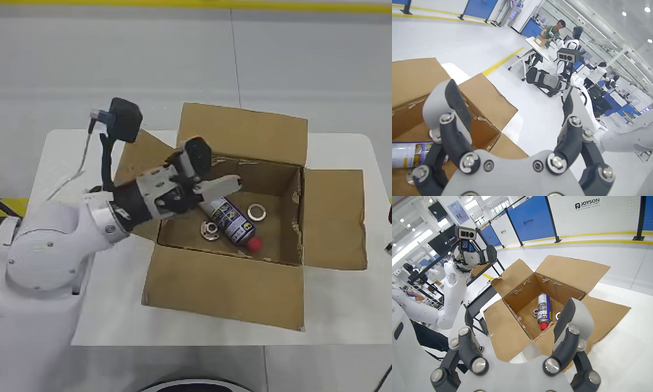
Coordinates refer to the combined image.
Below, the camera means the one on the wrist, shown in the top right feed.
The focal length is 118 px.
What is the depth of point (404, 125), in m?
0.33
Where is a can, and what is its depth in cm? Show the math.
Pixel: (407, 155)
Endpoints: (408, 141), (409, 168)
Span in pixels = sqrt((409 - 408)^2 + (168 - 141)^2) = 27 px
Actual span ≈ 6.4 cm
Distance = focal length * actual span / span in pixels = 118 * 6.4 / 27 = 28.0 cm
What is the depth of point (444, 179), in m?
0.07
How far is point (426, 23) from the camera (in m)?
2.05
